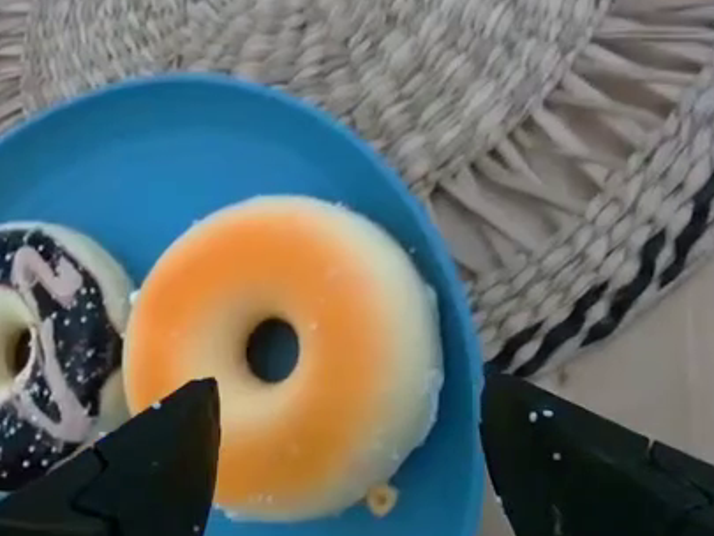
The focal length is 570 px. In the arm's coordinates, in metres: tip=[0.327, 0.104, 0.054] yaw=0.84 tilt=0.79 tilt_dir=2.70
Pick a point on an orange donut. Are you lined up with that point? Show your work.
Orange donut: pixel (281, 355)
Where the gripper would land if lowered vertically: (362, 406)
Gap right in the image ≈ -0.022 m
Gap up in the image ≈ 0.016 m
Image right, in the arm's axes = (cos(yaw), sin(yaw)) = (cos(0.84), sin(0.84)) = (0.667, 0.745)
Image up, in the arm's axes = (-sin(yaw), cos(yaw)) = (-0.745, 0.667)
Move = gap right × image right + gap up × image up = -0.022 × (0.667, 0.745) + 0.016 × (-0.745, 0.667) = (-0.027, -0.006) m
Target = tip + move = (0.327, 0.104) + (-0.027, -0.006) = (0.300, 0.098) m
Length of the move = √((-0.027)² + (-0.006)²) = 0.028 m
Lined up (within 0.02 m)? 0.028 ≥ 0.02, so no
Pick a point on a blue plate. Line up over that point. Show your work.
Blue plate: pixel (166, 143)
Where the gripper would land if lowered vertically: (362, 406)
Gap right in the image ≈ -0.061 m
Gap up in the image ≈ 0.089 m
Image right, in the arm's axes = (cos(yaw), sin(yaw)) = (cos(0.84), sin(0.84)) = (0.667, 0.745)
Image up, in the arm's axes = (-sin(yaw), cos(yaw)) = (-0.745, 0.667)
Move = gap right × image right + gap up × image up = -0.061 × (0.667, 0.745) + 0.089 × (-0.745, 0.667) = (-0.107, 0.014) m
Target = tip + move = (0.327, 0.104) + (-0.107, 0.014) = (0.220, 0.118) m
Length of the move = √((-0.107)² + 0.014²) = 0.108 m
Lined up already (within 0.02 m)? 0.108 ≥ 0.02, so no
